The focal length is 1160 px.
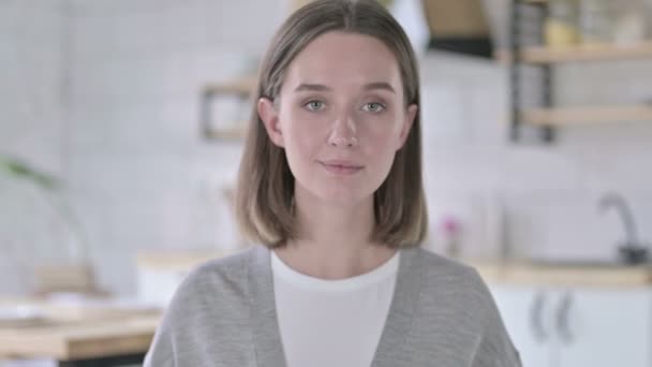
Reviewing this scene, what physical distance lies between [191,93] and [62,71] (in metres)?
0.82

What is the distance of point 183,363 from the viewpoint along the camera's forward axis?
1581mm

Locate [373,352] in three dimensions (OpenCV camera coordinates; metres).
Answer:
(0.06, 0.23, 1.56)

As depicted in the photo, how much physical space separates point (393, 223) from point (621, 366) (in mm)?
2559

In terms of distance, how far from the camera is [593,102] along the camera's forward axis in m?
4.68

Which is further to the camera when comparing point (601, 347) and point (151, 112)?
point (151, 112)

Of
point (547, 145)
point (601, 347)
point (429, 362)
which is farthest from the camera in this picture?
point (547, 145)

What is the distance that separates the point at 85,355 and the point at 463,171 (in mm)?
2736

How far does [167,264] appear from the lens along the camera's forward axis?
509cm

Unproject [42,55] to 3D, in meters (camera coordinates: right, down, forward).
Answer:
(-1.49, -0.67, 6.07)

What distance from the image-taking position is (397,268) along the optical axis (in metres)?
1.63

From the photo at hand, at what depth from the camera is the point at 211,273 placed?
64.4 inches

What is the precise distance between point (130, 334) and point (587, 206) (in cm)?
254

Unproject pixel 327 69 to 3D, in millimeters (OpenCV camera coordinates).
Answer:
(2, -149, 1516)

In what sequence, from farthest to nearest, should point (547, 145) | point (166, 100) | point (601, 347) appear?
point (166, 100)
point (547, 145)
point (601, 347)

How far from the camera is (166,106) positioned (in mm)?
5891

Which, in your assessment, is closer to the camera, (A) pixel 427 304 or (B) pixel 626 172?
(A) pixel 427 304

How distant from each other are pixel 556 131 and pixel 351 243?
130 inches

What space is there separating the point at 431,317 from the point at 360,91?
325mm

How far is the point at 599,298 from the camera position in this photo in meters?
4.00

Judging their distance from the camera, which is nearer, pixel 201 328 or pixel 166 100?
pixel 201 328

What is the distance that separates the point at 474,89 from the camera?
4.97m

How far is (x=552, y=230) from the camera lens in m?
4.75
